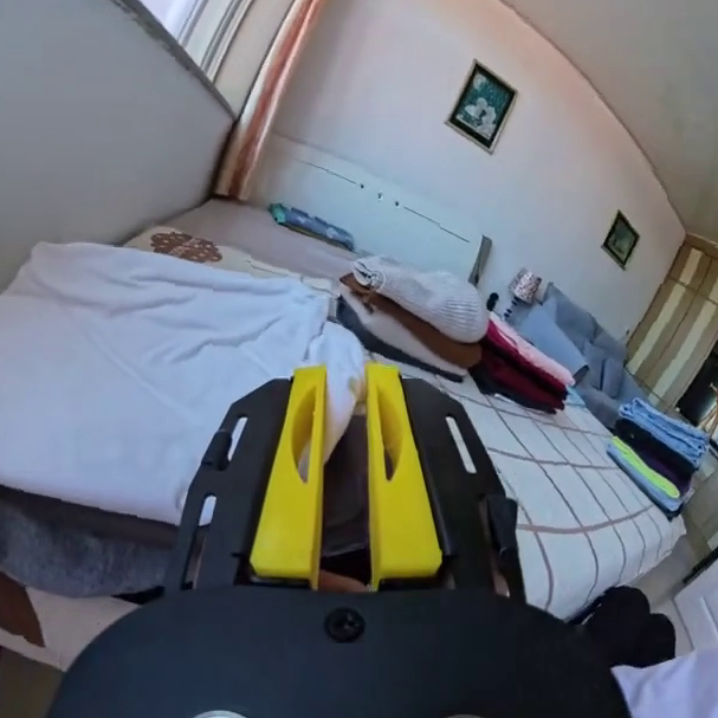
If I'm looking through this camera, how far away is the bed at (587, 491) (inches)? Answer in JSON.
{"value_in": 28.0}
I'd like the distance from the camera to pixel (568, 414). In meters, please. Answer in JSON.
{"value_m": 1.263}
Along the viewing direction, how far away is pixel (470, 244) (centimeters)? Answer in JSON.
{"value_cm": 270.9}
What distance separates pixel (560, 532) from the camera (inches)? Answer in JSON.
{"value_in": 20.1}
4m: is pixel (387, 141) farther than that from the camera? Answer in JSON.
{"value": false}
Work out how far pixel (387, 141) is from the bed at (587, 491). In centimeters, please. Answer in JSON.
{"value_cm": 249.1}
